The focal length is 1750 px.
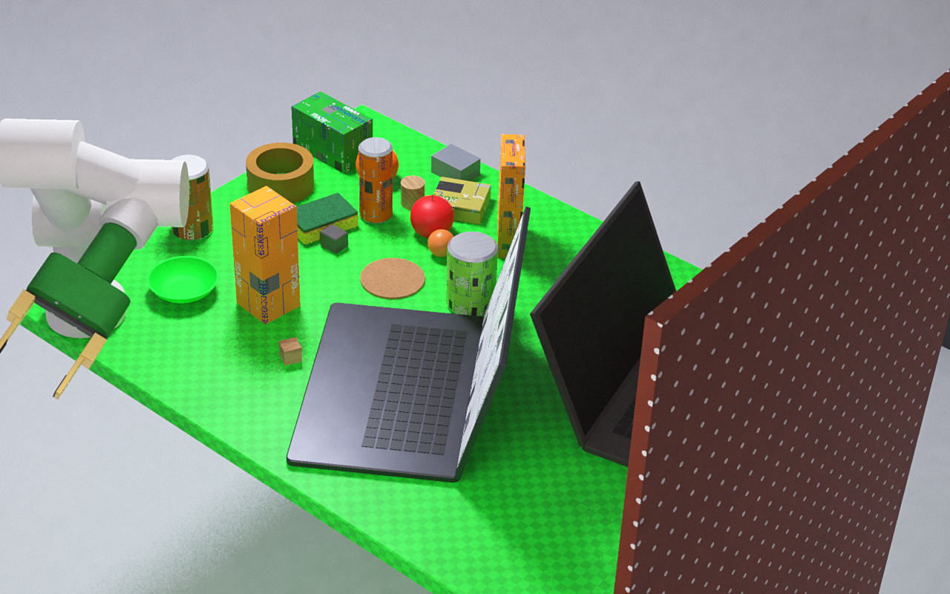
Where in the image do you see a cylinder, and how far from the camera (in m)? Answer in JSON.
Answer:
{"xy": [411, 191], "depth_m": 2.780}

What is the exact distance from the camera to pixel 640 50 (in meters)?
4.598

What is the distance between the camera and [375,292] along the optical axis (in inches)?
103.35

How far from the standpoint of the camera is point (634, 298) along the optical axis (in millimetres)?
2493

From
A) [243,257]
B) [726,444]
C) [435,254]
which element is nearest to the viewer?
[726,444]

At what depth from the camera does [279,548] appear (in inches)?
124.37

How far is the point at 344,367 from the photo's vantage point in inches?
97.49

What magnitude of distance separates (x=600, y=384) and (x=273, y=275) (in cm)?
50.4

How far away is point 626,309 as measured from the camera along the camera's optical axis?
8.110ft

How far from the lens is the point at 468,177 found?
2863 millimetres

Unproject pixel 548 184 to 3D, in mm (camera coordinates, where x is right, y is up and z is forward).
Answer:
(172, 264, 4097)

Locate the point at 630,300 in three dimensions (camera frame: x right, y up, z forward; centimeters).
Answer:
(22.1, -0.5, 248.2)

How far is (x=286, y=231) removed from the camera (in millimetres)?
2500

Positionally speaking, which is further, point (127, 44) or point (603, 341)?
point (127, 44)

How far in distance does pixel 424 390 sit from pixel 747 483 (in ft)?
1.795

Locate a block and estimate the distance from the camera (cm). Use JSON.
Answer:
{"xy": [334, 238], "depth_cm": 268.9}

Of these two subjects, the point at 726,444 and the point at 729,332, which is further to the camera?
the point at 726,444

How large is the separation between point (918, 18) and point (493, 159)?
4.548 ft

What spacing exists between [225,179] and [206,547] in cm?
117.7
